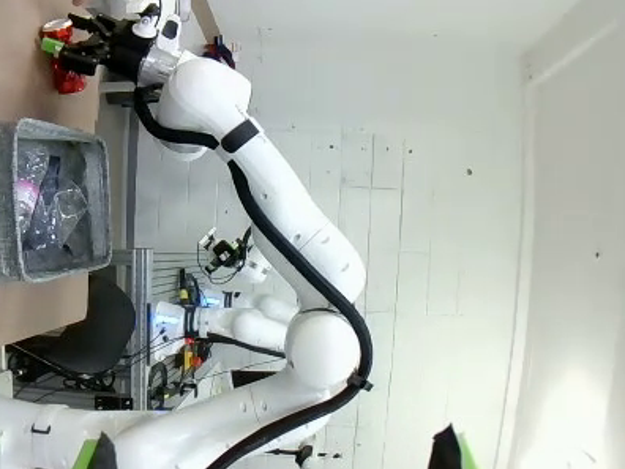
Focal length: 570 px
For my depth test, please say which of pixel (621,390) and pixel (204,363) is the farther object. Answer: pixel (204,363)
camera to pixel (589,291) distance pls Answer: 2.63 meters
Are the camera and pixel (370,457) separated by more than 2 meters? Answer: yes
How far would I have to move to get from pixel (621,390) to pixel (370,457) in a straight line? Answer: 1.96 meters
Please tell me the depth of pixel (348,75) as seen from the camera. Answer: 3.71 meters
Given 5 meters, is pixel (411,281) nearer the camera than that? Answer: yes
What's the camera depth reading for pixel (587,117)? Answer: 2.69 meters
